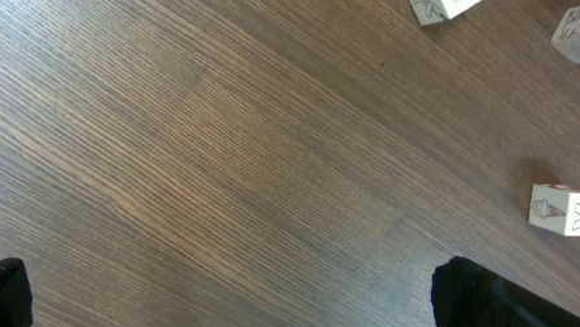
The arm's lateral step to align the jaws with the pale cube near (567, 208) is twenty-two centimetres to the right.
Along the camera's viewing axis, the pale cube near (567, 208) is twenty-eight centimetres out.
